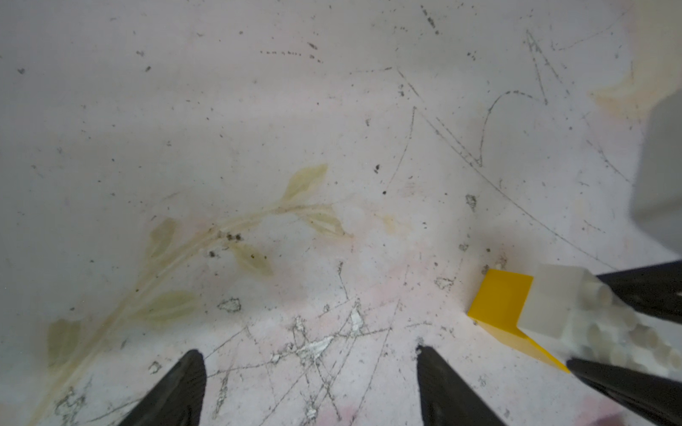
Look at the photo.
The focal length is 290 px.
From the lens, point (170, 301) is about 13 cm away.
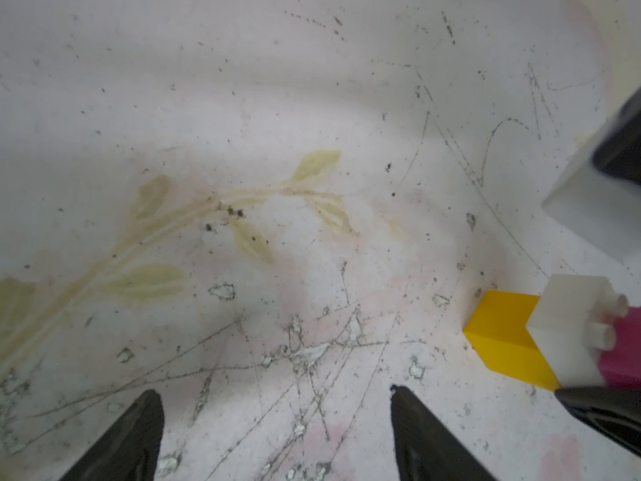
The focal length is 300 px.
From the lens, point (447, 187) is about 19 cm away.
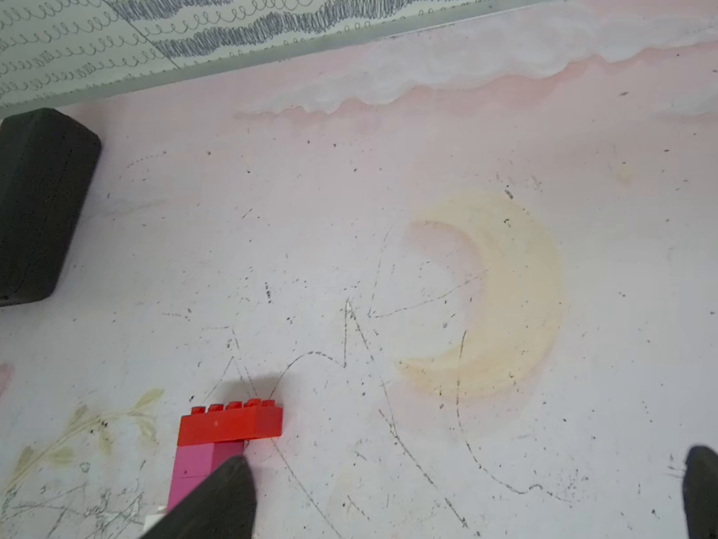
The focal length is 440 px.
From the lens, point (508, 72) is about 37 cm away.
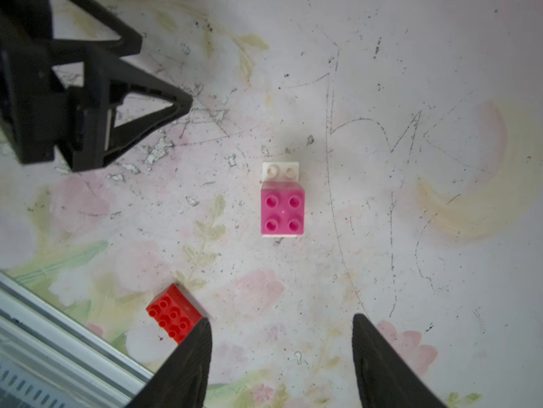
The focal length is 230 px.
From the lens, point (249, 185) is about 26 cm away.
